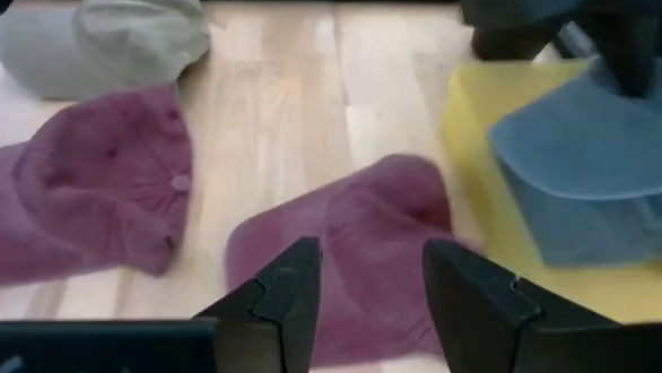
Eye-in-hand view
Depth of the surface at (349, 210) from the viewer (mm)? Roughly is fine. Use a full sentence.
The distance between the lens and the surface at (349, 210) is 266 mm.
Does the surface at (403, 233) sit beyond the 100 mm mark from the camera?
yes
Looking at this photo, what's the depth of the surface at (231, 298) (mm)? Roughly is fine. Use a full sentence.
The distance between the camera and the surface at (231, 298) comes out to 66 mm.
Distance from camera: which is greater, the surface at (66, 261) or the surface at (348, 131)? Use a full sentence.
Of the surface at (66, 261) and the surface at (348, 131), the one with the larger depth is the surface at (348, 131).
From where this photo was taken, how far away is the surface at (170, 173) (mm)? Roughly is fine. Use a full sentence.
The surface at (170, 173) is at a depth of 337 mm.
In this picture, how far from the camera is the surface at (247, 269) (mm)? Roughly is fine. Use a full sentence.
The surface at (247, 269) lies at roughly 256 mm from the camera.
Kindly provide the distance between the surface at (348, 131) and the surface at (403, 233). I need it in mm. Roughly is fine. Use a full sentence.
The real-world distance between the surface at (348, 131) and the surface at (403, 233) is approximately 150 mm.
